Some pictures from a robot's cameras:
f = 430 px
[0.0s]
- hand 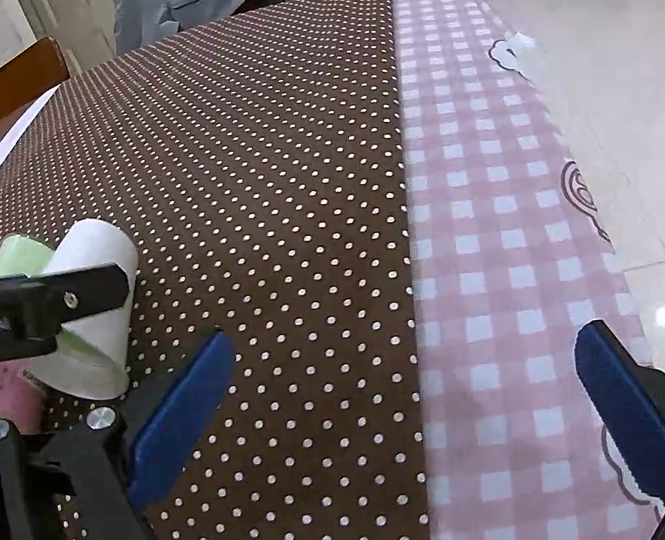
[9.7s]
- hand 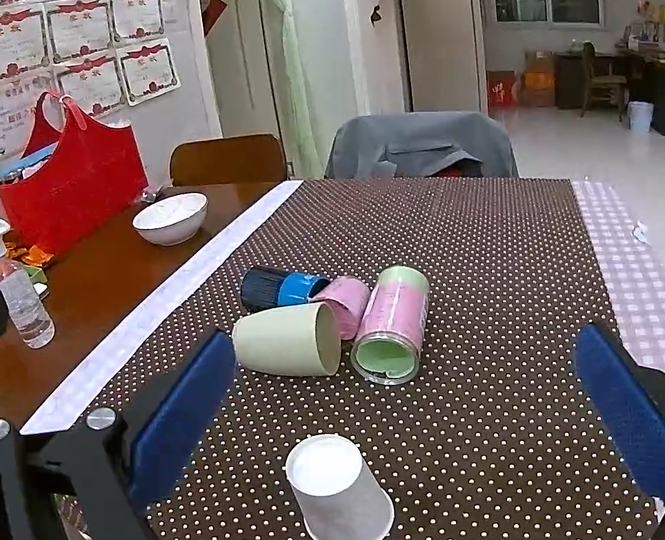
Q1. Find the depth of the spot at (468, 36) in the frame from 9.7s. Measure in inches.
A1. 129.6 inches

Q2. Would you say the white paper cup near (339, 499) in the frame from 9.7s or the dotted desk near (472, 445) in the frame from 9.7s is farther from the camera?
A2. the dotted desk

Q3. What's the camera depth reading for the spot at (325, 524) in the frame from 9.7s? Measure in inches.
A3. 10.7 inches

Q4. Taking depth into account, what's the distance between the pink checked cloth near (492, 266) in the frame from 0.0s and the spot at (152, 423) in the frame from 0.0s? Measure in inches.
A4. 6.7 inches

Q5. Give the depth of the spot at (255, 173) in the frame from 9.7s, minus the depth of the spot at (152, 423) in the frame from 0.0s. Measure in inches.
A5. 44.3 inches

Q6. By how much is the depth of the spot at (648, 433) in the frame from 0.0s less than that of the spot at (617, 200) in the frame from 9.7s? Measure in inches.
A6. 23.4 inches

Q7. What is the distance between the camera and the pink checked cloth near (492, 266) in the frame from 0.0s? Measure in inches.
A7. 7.8 inches

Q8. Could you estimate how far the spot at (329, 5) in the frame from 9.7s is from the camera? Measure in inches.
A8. 85.6 inches

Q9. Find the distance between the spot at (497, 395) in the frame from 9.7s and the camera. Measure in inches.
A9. 15.3 inches

